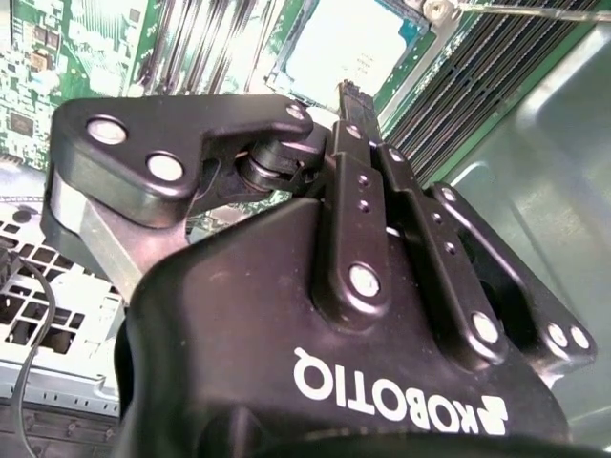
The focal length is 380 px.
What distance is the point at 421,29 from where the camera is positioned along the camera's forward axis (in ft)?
0.536

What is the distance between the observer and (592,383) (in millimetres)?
122

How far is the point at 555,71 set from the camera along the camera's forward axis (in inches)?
6.99

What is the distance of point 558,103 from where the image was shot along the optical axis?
0.174 metres

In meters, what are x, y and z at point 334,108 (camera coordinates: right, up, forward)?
(0.014, 0.058, 0.185)

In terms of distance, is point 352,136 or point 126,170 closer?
point 126,170

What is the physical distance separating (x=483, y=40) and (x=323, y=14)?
0.073m

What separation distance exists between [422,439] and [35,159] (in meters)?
0.246

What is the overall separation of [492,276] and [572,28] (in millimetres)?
138

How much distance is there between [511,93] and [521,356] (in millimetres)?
151

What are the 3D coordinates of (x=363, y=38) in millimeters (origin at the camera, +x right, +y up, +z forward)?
(25, 81, 162)

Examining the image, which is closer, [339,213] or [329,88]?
[339,213]

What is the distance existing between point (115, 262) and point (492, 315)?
0.234 feet

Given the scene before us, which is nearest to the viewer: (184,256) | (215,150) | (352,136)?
(184,256)

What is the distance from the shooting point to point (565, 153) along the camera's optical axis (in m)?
0.161

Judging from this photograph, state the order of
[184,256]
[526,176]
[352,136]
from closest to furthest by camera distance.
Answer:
[184,256]
[352,136]
[526,176]

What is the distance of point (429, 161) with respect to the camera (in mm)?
212

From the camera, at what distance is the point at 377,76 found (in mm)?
174

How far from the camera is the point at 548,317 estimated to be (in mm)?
85

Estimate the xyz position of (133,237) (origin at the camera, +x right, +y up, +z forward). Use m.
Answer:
(-0.031, -0.002, 0.069)

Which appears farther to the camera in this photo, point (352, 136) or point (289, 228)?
point (352, 136)

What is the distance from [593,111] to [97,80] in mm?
224

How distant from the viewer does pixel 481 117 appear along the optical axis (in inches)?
7.59
